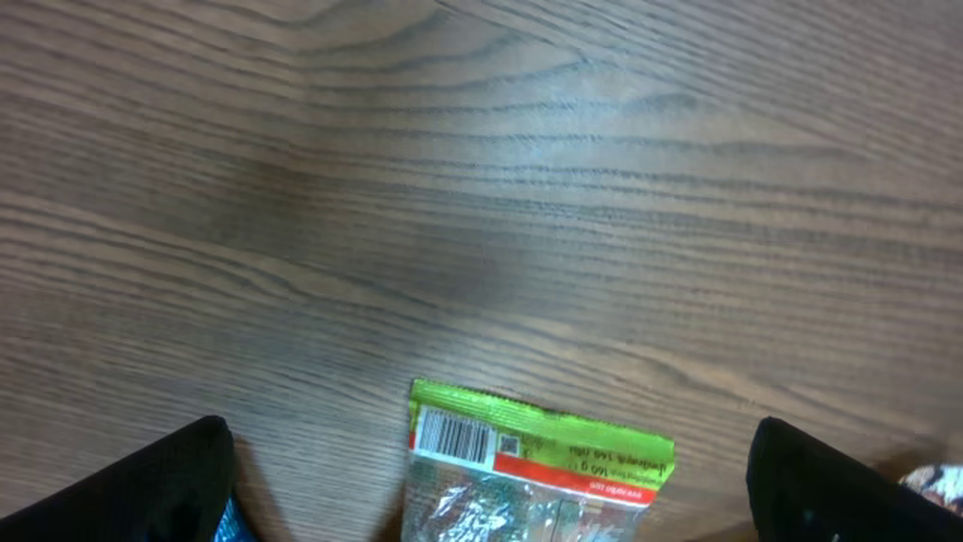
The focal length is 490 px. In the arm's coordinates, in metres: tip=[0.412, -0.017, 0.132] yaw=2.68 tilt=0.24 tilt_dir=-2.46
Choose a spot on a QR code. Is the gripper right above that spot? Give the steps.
QR code: pixel (509, 441)
Where the gripper would land: (452, 275)
Gap right in the image: about 0.026 m
Gap up in the image: about -0.080 m
Image right, in the arm's axes = (cos(yaw), sin(yaw)) = (cos(2.68), sin(2.68)) = (-0.895, 0.445)
Image up, in the arm's axes = (-sin(yaw), cos(yaw)) = (-0.445, -0.895)
Move = gap right * image right + gap up * image up = 0.026 * (-0.895, 0.445) + (-0.080) * (-0.445, -0.895) = (0.012, 0.083) m
Goal = tip + move = (0.412, -0.017) + (0.012, 0.083) = (0.424, 0.066) m
Length of the move = sqrt(0.012^2 + 0.083^2) = 0.084 m
Lined up (within 0.02 m)? 0.084 >= 0.02, so no
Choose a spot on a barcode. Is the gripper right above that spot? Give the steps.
Barcode: pixel (456, 437)
Where the gripper would land: (452, 275)
Gap right in the image: about 0.001 m
Gap up in the image: about -0.073 m
Image right, in the arm's axes = (cos(yaw), sin(yaw)) = (cos(2.68), sin(2.68)) = (-0.895, 0.445)
Image up, in the arm's axes = (-sin(yaw), cos(yaw)) = (-0.445, -0.895)
Move = gap right * image right + gap up * image up = 0.001 * (-0.895, 0.445) + (-0.073) * (-0.445, -0.895) = (0.032, 0.066) m
Goal = tip + move = (0.412, -0.017) + (0.032, 0.066) = (0.444, 0.049) m
Length of the move = sqrt(0.032^2 + 0.066^2) = 0.073 m
Lined up (within 0.02 m)? 0.073 >= 0.02, so no
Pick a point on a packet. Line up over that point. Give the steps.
Packet: pixel (530, 473)
Where the gripper would land: (452, 275)
Gap right in the image: about 0.035 m
Gap up in the image: about -0.091 m
Image right, in the arm's axes = (cos(yaw), sin(yaw)) = (cos(2.68), sin(2.68)) = (-0.895, 0.445)
Image up, in the arm's axes = (-sin(yaw), cos(yaw)) = (-0.445, -0.895)
Move = gap right * image right + gap up * image up = 0.035 * (-0.895, 0.445) + (-0.091) * (-0.445, -0.895) = (0.009, 0.097) m
Goal = tip + move = (0.412, -0.017) + (0.009, 0.097) = (0.421, 0.080) m
Length of the move = sqrt(0.009^2 + 0.097^2) = 0.097 m
Already lined up (within 0.02 m)? 0.097 >= 0.02, so no
